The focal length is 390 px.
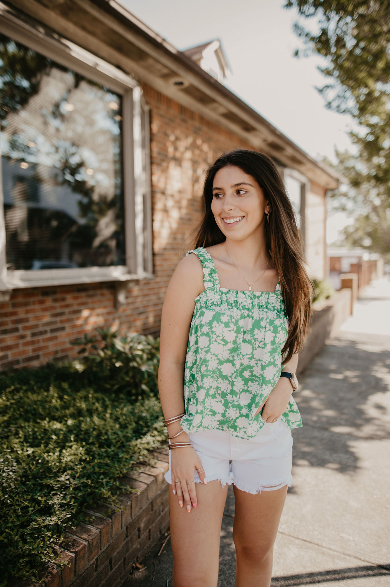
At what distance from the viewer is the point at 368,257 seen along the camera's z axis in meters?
56.0

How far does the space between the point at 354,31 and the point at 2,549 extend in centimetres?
797

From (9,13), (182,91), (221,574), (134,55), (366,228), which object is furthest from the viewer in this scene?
(366,228)

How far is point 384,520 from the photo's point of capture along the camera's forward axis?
99.4 inches

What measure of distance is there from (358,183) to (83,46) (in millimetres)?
8649

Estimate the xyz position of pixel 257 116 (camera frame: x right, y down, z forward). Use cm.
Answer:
(105, -294, 649)

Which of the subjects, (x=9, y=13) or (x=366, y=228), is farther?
(x=366, y=228)

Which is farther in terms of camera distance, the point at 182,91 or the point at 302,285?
the point at 182,91

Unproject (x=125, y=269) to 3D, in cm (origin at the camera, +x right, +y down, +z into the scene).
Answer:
(-84, -29, 472)

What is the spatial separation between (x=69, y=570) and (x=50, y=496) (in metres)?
0.39

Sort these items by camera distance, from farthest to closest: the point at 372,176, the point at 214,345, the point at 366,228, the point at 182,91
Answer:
the point at 366,228 > the point at 372,176 > the point at 182,91 > the point at 214,345

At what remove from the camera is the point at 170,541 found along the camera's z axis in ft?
7.70

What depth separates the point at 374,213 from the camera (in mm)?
44281

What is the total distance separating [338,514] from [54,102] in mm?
4208

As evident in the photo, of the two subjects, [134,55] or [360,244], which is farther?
[360,244]

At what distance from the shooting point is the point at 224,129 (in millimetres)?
6832

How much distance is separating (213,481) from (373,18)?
7.13m

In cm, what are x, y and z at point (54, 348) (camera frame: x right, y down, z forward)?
(-142, 56, 392)

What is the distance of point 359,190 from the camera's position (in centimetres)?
3741

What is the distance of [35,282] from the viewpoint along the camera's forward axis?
11.5 ft

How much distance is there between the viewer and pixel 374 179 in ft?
30.2

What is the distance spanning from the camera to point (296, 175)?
34.1ft

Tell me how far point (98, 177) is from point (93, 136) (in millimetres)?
431
